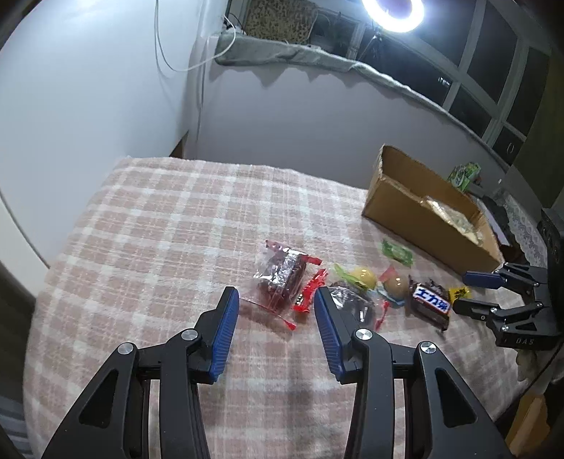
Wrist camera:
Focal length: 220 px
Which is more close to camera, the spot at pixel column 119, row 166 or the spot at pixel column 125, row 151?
The spot at pixel column 119, row 166
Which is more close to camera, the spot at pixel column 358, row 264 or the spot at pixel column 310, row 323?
The spot at pixel column 310, row 323
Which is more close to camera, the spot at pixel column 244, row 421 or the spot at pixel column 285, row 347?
The spot at pixel column 244, row 421
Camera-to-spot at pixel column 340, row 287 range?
Approx. 17.6 cm
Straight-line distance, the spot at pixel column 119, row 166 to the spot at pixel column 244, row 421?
Approx. 33.9 cm
